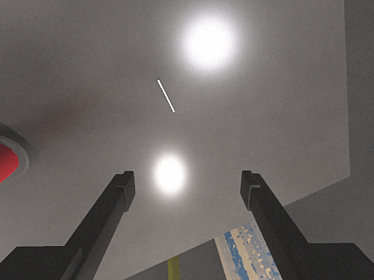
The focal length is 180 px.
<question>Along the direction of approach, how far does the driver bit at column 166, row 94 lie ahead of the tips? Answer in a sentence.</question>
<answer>The approach depth from the fingertips to the driver bit at column 166, row 94 is about 23.4 cm.</answer>
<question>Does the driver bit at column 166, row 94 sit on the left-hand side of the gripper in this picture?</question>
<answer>yes</answer>
